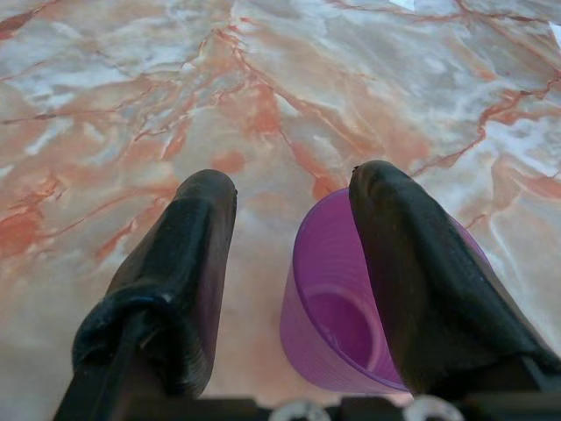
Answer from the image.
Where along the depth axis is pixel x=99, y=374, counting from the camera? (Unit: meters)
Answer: 0.061 meters
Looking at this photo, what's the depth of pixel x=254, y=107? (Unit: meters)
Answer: 0.289 meters
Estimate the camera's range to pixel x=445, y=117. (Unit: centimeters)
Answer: 33.2 centimeters
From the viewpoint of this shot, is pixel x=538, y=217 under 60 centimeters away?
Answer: Yes
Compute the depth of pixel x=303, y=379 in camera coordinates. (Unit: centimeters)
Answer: 17.3 centimeters
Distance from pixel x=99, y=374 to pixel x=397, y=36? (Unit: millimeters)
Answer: 456 millimeters
